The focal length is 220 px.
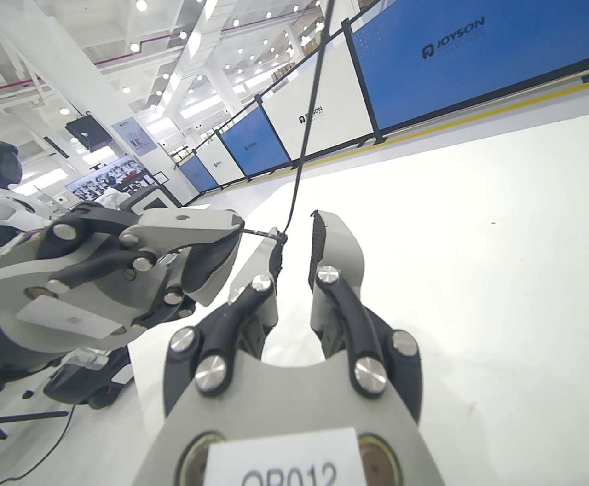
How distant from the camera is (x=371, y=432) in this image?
47mm

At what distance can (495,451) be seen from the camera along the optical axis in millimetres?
114

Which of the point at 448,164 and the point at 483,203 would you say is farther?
the point at 448,164

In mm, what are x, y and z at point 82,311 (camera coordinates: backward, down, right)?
(-105, 41, -113)

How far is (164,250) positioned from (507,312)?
24.1 cm

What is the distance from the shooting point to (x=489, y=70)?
1513 mm

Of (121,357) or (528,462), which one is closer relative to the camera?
(528,462)

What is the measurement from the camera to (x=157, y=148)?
3941mm

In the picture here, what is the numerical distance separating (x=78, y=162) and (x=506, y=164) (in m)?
5.723

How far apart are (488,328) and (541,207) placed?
0.493 feet

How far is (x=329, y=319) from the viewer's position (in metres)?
0.081

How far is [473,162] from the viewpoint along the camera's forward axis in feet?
1.035

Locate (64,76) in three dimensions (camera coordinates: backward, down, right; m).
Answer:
(-2.876, -2.232, -3.384)

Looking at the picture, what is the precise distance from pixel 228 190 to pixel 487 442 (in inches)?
164.81

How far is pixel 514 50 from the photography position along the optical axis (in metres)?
1.386

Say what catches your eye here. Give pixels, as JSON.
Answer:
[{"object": "long strap", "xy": [304, 148]}]

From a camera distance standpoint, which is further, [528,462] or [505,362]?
[505,362]

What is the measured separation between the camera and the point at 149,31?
13.030 feet
